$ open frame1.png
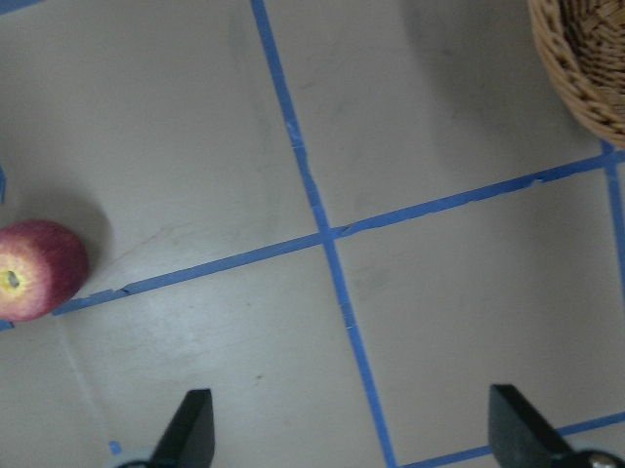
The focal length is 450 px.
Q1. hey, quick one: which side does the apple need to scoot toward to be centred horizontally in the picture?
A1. right

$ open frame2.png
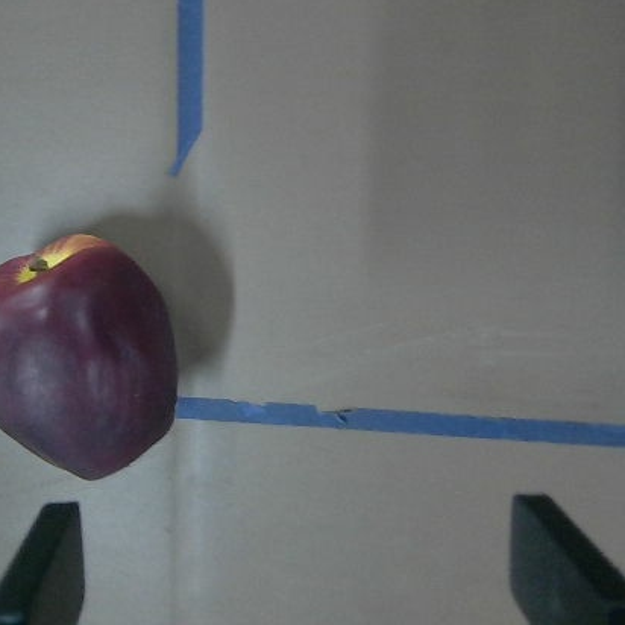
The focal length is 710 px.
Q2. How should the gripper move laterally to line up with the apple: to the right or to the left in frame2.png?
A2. left

